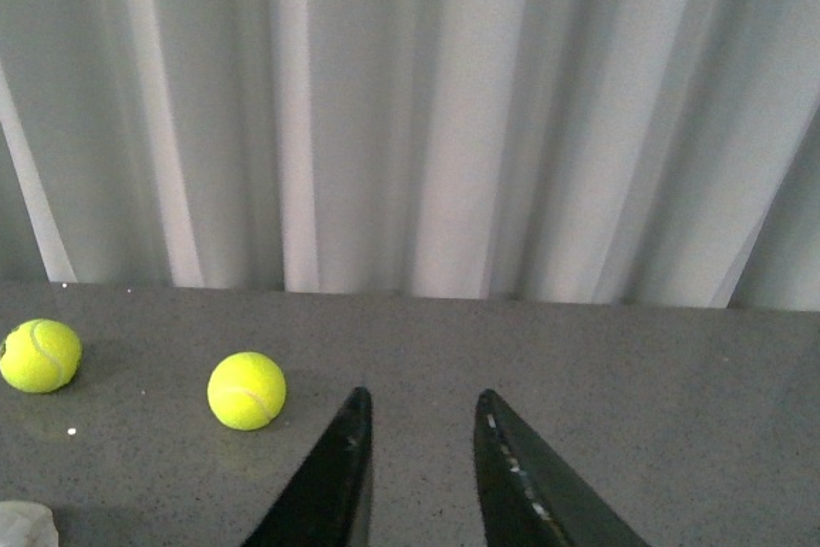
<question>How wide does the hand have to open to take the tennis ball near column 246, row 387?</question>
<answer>Around 6.6 centimeters across.</answer>
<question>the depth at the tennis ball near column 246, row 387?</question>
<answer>It's 47.3 centimeters away.</answer>
